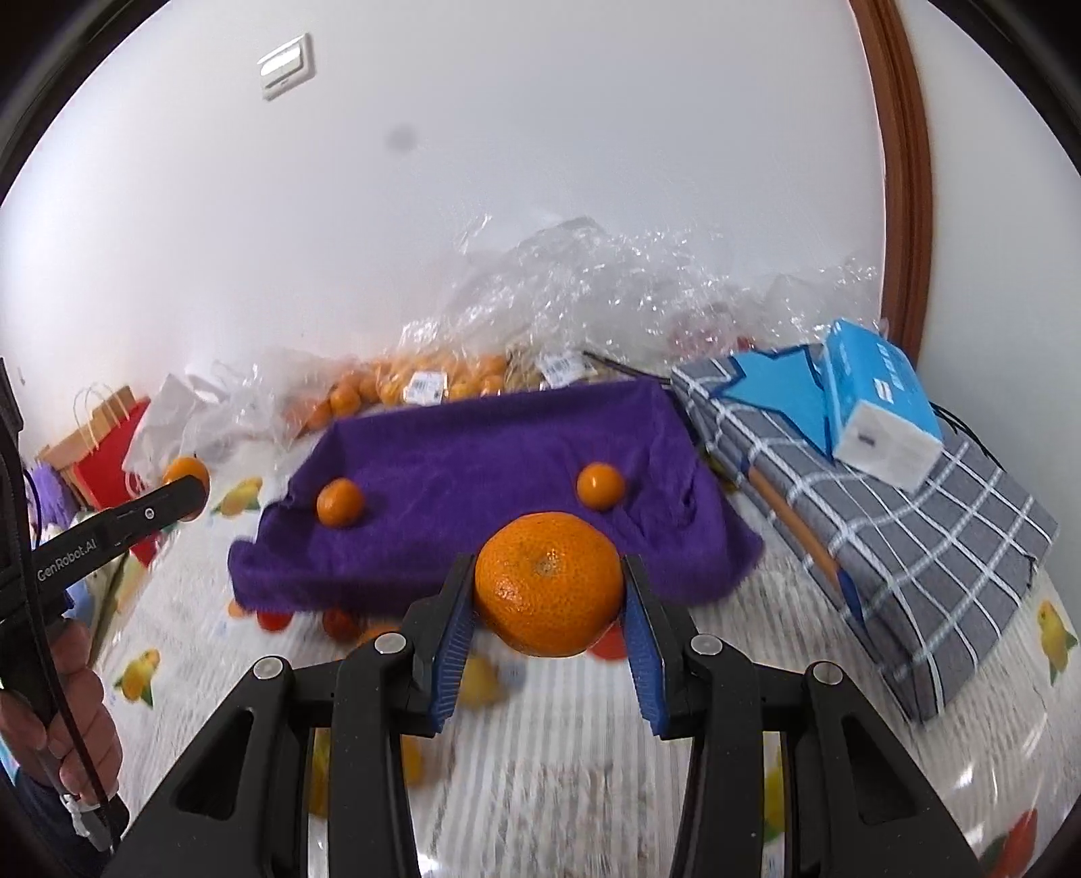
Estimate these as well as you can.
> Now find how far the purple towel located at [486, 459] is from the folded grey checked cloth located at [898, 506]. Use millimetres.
approximately 339 mm
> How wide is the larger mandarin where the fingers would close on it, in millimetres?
approximately 39 mm
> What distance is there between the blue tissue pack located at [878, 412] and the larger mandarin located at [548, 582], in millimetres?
approximately 259 mm
